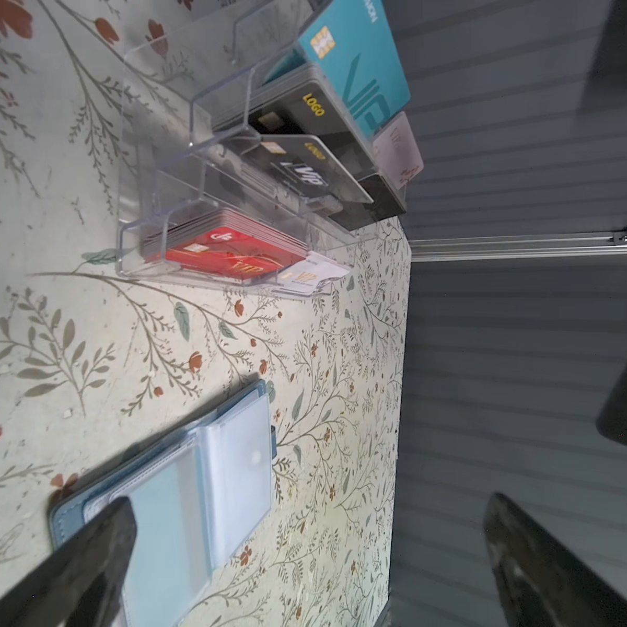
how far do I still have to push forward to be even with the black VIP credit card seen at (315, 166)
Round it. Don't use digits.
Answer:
five inches
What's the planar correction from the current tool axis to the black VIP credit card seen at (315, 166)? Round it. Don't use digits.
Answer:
zero inches to the right, three inches up
